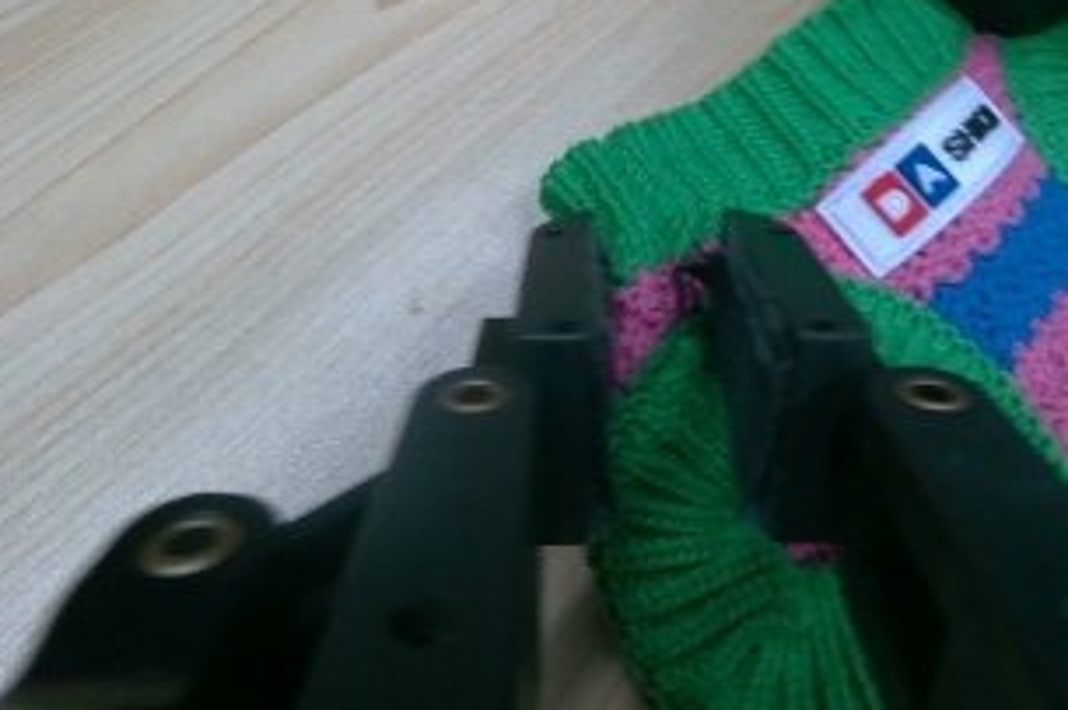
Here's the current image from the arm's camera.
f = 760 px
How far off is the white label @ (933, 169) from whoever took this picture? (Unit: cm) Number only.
10.9
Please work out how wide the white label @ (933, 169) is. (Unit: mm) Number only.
15
